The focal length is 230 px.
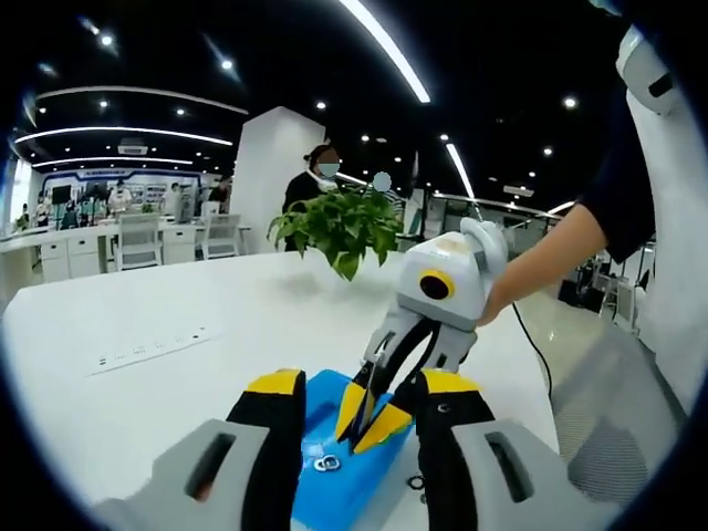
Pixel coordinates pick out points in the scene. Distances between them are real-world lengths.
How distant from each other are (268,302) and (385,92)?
323.4 centimetres

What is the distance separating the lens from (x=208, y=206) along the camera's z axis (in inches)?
112.10

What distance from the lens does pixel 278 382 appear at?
8.9cm

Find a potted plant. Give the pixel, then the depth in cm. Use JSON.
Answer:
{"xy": [333, 227], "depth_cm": 61.3}

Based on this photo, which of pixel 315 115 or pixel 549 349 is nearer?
pixel 549 349

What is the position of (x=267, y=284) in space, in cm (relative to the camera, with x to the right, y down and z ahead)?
(-28.4, 5.6, 68.7)

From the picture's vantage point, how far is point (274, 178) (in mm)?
2932

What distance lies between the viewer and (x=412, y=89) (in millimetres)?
1963

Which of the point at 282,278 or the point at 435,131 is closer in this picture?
the point at 282,278

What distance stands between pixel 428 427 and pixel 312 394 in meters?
0.201

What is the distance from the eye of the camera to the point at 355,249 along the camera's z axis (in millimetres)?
633

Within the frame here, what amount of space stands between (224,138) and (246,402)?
5432 mm

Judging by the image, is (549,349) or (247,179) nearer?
(549,349)

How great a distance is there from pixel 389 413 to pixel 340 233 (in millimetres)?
520

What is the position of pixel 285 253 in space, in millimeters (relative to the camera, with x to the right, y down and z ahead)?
(-401, -72, 1248)

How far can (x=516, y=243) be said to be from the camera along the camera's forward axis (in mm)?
4635

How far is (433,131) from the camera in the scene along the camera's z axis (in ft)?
10.942

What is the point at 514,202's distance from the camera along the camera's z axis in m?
4.611
